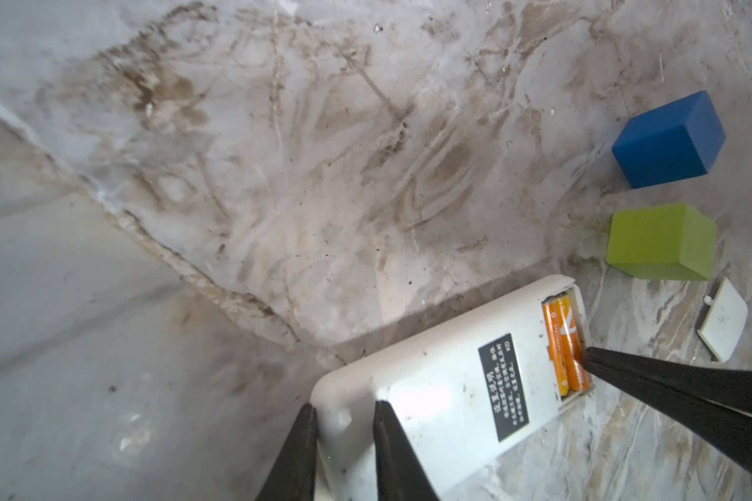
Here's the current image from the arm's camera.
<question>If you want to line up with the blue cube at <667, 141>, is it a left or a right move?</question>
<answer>Right.</answer>
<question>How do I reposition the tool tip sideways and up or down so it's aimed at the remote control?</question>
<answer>Right 3.4 centimeters / up 0.1 centimeters.</answer>
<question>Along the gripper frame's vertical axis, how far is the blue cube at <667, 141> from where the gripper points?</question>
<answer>Up 7.1 centimeters.</answer>
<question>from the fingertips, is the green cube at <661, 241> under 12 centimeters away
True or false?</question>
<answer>False.</answer>
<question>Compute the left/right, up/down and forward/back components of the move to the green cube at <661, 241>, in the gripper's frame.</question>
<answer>Right 16.1 centimeters / up 3.0 centimeters / forward 7.0 centimeters.</answer>
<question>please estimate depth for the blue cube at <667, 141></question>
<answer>14.9 centimeters.</answer>
